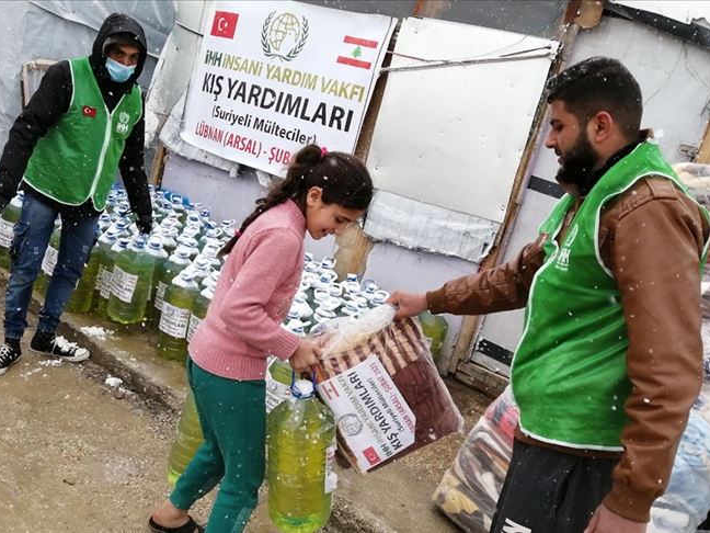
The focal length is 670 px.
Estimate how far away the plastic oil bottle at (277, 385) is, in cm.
350.8
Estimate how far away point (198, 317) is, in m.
4.43
